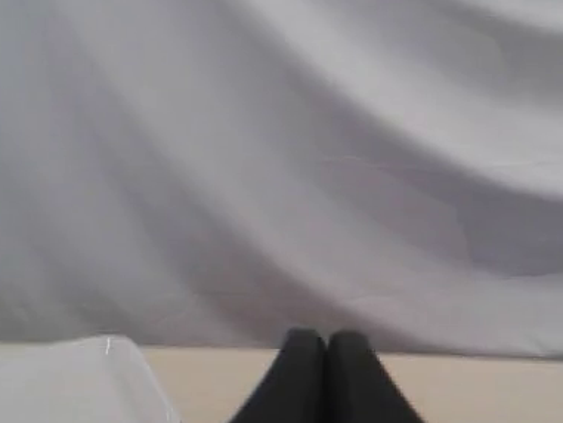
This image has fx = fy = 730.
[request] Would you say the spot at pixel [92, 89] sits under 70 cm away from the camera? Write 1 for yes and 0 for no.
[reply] 0
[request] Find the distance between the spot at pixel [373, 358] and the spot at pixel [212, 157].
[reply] About 116.5 cm, straight-line.
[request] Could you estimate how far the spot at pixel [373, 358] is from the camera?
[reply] Estimated at 10.6 cm.
